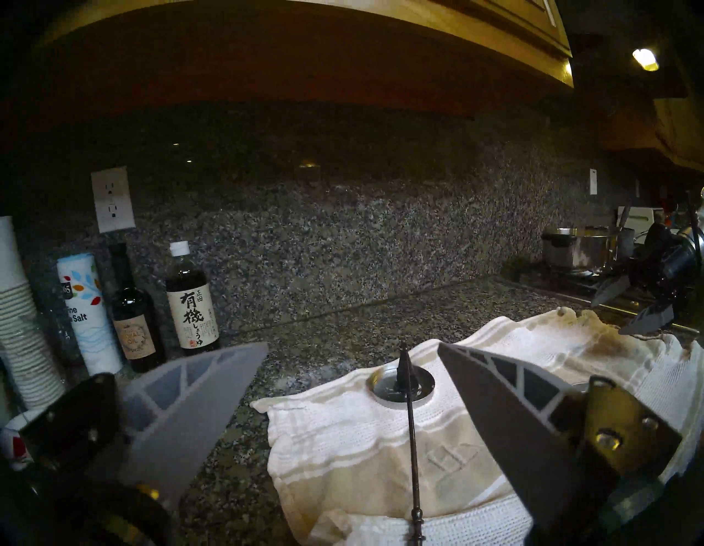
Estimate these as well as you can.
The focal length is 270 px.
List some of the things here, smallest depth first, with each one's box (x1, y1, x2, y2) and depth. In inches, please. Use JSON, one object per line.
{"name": "white beige towel", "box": [251, 308, 704, 545], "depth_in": 8.9}
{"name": "metal pot lid", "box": [367, 363, 435, 410], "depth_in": 13.2}
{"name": "dark glass bottle", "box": [109, 243, 166, 373], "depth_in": 15.3}
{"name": "soy sauce bottle", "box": [165, 241, 220, 356], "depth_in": 16.1}
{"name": "stainless steel pot", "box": [541, 227, 618, 274], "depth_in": 22.9}

